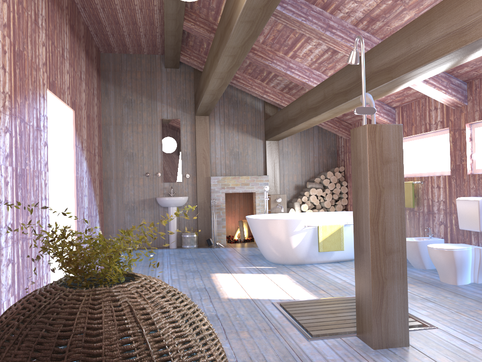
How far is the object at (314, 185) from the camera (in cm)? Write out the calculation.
Endpoints: (306, 184), (323, 186)
Actual size ≈ 33.3 cm
Size in pixels = √((323 - 306)² + (186 - 184)²) = 17 px
Focal length ≈ 420 px
Distance = focal length × actual size / size in pixels = 420 × 33.3 / 17 = 822.7 cm
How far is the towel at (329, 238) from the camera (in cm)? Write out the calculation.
Endpoints: (331, 225), (331, 251)
Actual size ≈ 35.0 cm
Size in pixels = 251 - 225 = 26 px
Distance = focal length × actual size / size in pixels = 420 × 35.0 / 26 = 565.4 cm
